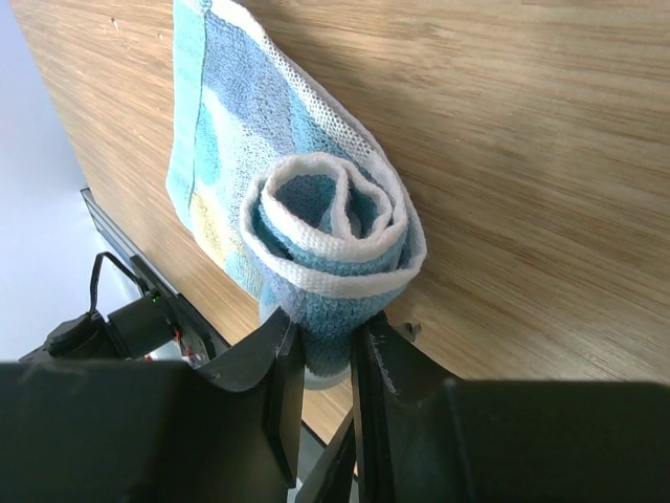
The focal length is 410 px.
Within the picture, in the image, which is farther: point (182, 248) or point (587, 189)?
point (182, 248)

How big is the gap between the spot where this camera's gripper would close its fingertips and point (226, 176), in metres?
0.080

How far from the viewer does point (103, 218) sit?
2.017ft

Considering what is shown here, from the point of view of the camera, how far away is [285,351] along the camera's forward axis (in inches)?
3.53

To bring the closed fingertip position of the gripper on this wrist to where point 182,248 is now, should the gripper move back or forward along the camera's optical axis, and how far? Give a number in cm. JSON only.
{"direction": "forward", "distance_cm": 21.8}

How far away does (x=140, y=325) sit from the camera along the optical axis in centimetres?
45.3

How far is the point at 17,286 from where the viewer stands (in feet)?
2.141

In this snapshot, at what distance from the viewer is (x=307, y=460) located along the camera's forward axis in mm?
343

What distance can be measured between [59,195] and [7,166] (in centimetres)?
7.7

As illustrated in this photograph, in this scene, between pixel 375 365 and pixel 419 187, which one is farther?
pixel 419 187

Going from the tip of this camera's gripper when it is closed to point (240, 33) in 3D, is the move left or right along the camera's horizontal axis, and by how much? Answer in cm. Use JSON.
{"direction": "left", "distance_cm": 3.1}

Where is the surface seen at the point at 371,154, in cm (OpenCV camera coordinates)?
(1.0, -2.8, 11.9)

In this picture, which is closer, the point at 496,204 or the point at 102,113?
the point at 496,204

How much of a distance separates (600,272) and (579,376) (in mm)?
35

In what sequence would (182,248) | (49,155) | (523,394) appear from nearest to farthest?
(523,394)
(182,248)
(49,155)

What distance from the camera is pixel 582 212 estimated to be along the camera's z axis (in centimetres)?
9.6

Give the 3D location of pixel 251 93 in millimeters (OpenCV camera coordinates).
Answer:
(-32, -59, 153)

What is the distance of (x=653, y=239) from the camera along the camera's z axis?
0.286 feet

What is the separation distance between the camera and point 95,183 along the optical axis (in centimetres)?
54.8

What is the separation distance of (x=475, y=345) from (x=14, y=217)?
71.0 centimetres

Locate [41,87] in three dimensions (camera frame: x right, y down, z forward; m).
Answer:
(-0.398, -0.220, 0.547)

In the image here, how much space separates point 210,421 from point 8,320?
2.688ft

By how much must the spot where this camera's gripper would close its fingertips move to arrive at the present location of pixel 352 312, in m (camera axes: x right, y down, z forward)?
(0.007, -0.002, -0.044)

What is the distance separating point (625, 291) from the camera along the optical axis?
9.6 cm

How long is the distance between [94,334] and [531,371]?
429 mm

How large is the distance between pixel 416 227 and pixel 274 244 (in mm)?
40

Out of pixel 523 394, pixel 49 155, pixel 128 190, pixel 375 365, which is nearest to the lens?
pixel 523 394
